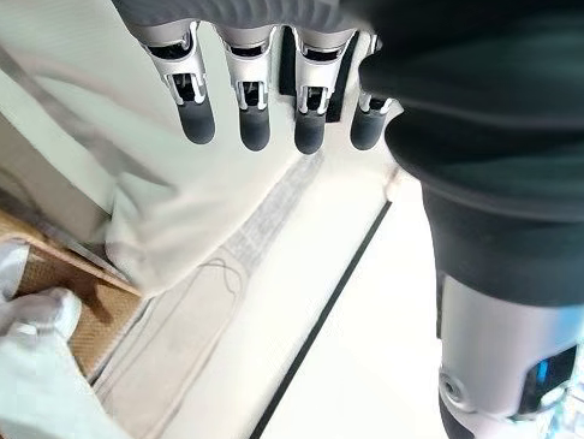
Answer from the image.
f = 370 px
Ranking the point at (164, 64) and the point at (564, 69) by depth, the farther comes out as the point at (164, 64).
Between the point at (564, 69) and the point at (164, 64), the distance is 113 millimeters.
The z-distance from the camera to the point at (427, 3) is 51 millimeters.
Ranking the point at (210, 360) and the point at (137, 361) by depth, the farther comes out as the point at (210, 360).
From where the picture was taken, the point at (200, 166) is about 428 millimeters away.
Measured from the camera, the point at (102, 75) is 325 millimeters away.
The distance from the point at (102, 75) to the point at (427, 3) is 344 millimeters.
